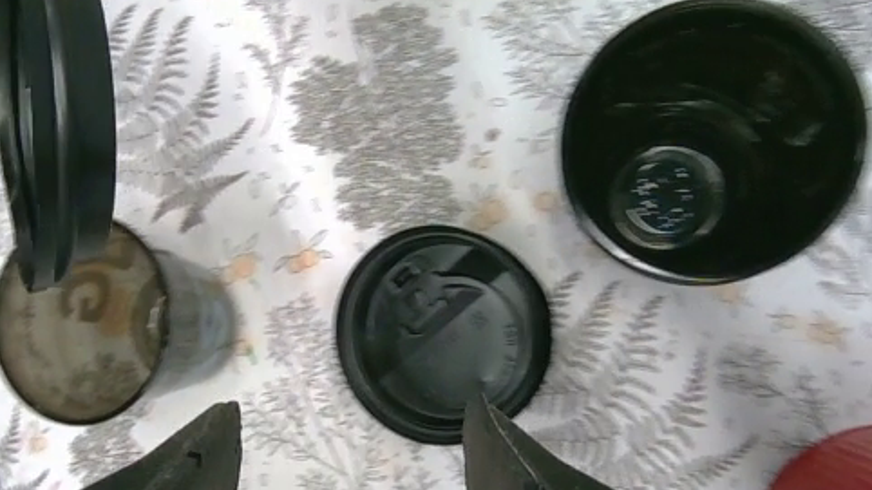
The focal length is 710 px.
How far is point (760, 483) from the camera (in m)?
0.30
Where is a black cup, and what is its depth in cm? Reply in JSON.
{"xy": [717, 129], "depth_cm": 29.0}
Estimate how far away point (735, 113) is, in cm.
27.5
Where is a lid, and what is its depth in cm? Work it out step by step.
Pixel: (444, 319)
Edge pixels: (348, 377), (538, 283)
Size in pixels = √((538 - 348)² + (377 - 283)²) = 212 px
Actual size ≈ 9.2 cm
Depth = focal length · actual size / size in pixels = 710 · 9.2 / 212 = 30.8 cm
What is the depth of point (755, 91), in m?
0.25
